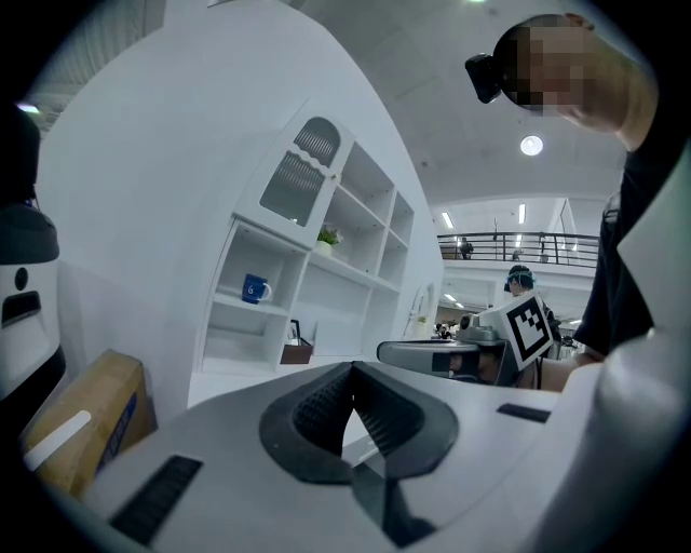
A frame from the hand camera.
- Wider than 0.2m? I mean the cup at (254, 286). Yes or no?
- No
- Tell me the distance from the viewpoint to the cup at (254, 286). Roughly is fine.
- 0.49m
